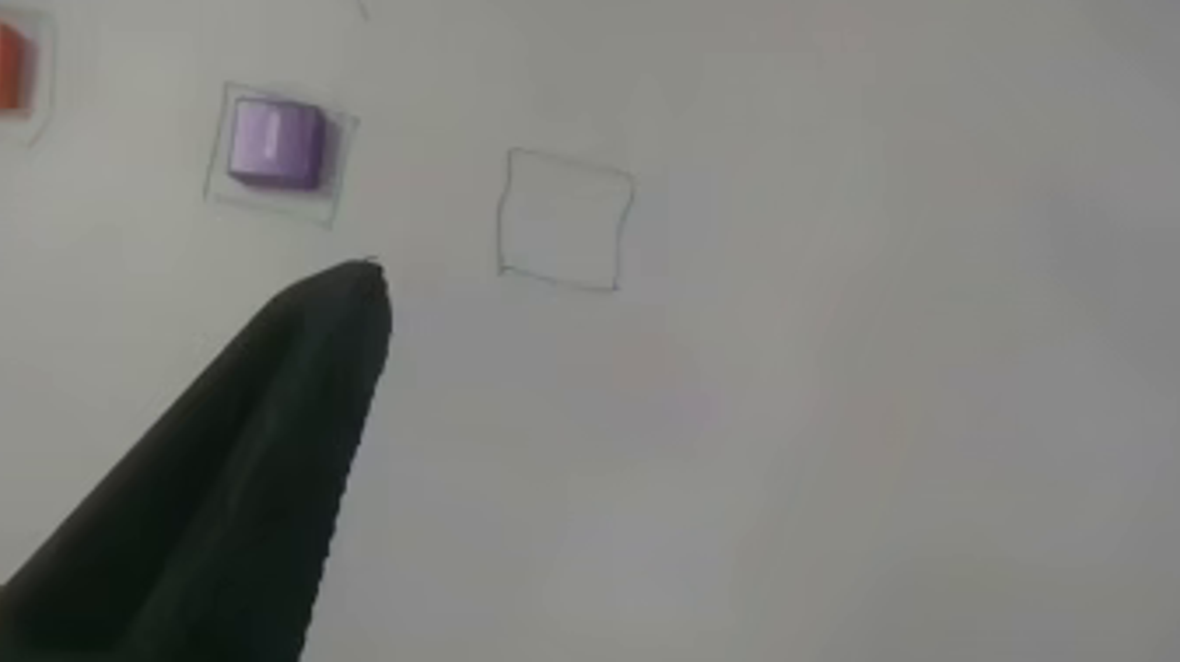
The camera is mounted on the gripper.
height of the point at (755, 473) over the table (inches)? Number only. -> 0.0
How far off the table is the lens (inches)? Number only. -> 17.4
